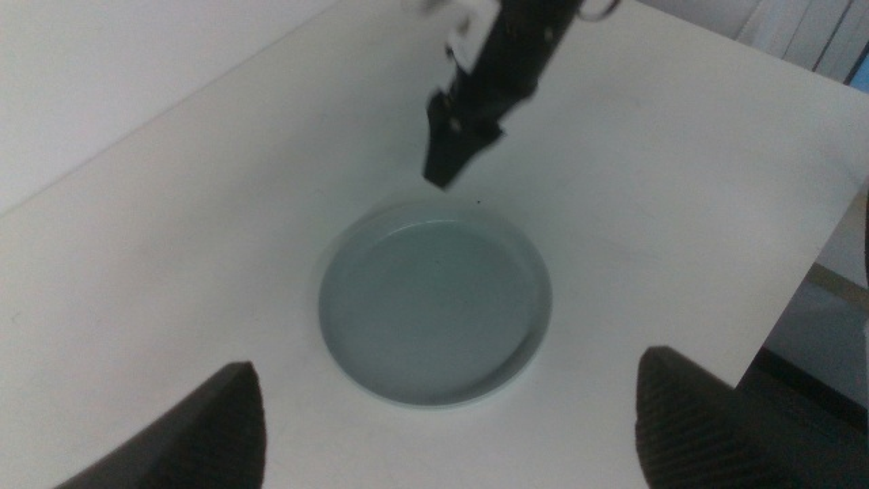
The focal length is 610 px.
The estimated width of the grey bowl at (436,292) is 191 mm.
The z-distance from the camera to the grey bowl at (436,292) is 526 mm.
